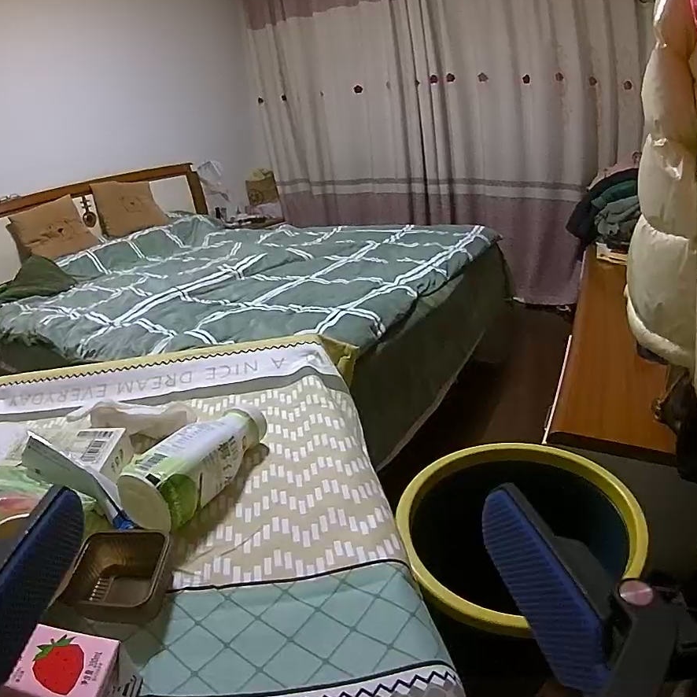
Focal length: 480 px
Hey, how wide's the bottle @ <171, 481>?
5.8 cm
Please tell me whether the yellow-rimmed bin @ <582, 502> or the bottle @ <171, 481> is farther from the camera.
The yellow-rimmed bin
